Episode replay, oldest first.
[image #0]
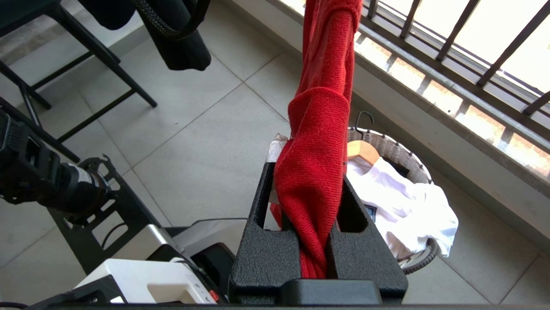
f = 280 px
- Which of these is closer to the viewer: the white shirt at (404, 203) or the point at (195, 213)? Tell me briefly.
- That's the white shirt at (404, 203).
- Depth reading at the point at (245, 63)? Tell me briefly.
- The point at (245, 63) sits about 1.250 m away.
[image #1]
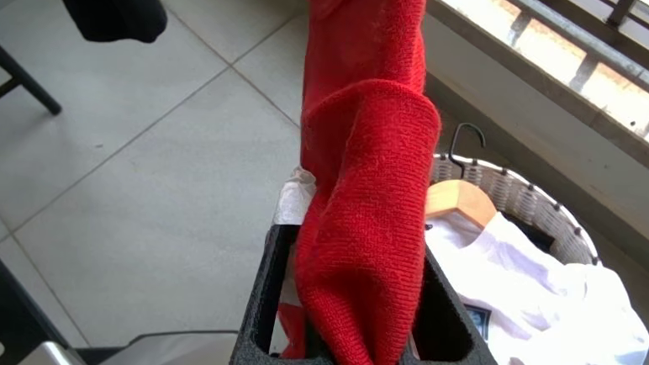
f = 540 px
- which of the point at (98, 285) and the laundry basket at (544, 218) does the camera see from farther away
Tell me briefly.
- The point at (98, 285) is the farther one.
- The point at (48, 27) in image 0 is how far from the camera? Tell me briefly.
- The point at (48, 27) in image 0 sits about 1.148 m away.
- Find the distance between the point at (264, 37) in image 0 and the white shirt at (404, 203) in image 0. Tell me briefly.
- Straight line: 1.009 m.
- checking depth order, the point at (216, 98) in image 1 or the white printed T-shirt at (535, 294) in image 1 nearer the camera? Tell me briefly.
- The white printed T-shirt at (535, 294) in image 1 is closer.
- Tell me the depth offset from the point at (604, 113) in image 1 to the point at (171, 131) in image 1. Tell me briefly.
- My estimate is 0.359 m.
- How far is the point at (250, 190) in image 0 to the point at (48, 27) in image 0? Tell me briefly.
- It comes to 1.094 m.
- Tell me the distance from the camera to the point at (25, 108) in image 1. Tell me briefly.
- 1.242 m from the camera.
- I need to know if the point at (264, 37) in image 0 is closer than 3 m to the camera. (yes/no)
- yes
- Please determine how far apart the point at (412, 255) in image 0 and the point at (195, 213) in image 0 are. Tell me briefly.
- My estimate is 0.726 m.
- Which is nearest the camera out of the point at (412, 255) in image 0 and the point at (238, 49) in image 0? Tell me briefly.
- Should be the point at (412, 255) in image 0.
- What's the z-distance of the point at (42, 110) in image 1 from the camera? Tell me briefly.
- It's about 1.232 m away.
